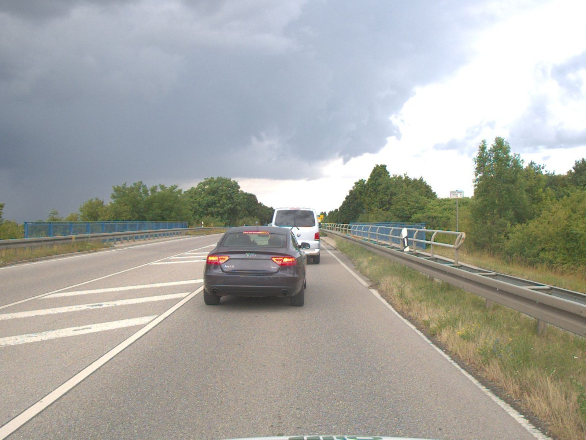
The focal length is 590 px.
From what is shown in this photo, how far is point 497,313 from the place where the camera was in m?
8.32

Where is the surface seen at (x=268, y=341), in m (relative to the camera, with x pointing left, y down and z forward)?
(0.32, 1.48, 7.60)

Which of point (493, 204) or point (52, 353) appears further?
point (493, 204)

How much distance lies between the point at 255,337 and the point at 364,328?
1.75 meters

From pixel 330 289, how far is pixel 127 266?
8.47 meters

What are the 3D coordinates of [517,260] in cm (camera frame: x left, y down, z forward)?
(-769, 133, 2009)

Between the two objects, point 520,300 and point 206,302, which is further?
point 206,302

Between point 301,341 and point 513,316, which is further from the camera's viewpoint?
point 513,316

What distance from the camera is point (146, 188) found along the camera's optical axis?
58451 mm

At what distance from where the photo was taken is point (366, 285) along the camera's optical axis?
14.3m

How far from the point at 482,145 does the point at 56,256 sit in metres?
18.0

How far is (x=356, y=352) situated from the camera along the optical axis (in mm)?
7001

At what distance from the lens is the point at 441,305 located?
925cm

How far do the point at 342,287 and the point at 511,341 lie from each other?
25.0 ft

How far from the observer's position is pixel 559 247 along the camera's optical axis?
18.9m

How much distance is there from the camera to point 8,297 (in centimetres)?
1168

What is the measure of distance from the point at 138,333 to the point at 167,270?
1003cm

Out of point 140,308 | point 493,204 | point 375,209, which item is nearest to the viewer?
point 140,308

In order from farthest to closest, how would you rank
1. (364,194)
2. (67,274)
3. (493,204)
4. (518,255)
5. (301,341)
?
(364,194)
(493,204)
(518,255)
(67,274)
(301,341)

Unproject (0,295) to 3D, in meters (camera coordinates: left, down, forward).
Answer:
(5.77, 1.42, 11.77)

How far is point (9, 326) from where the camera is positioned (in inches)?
334

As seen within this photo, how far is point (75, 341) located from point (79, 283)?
7210 mm

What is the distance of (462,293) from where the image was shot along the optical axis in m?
10.6
